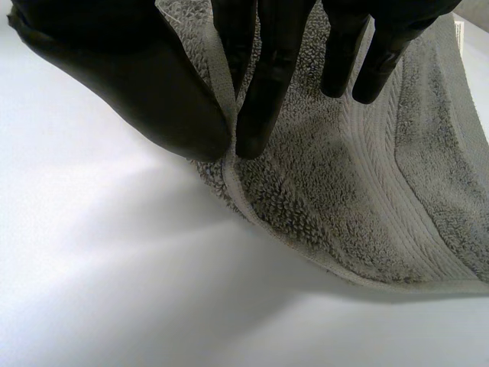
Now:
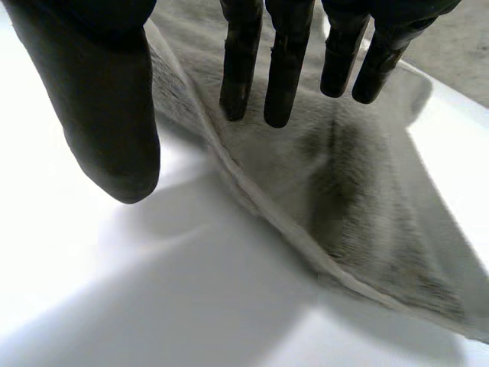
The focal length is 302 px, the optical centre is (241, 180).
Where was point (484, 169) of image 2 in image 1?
out of view
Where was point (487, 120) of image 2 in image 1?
out of view
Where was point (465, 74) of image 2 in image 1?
out of view
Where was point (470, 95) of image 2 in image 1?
out of view
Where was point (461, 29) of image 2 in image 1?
out of view
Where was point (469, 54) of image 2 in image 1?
out of view
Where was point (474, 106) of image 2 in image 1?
out of view
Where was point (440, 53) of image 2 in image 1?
out of view
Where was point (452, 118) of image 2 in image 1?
out of view
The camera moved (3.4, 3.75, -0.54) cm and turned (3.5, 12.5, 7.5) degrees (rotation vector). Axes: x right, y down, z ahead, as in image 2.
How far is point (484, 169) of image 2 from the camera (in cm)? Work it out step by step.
Match in image 1: out of view, so can't triangulate
Estimated depth ~ 37.1 cm
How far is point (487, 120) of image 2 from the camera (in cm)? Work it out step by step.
Match in image 1: out of view, so can't triangulate
Estimated depth ~ 50.4 cm
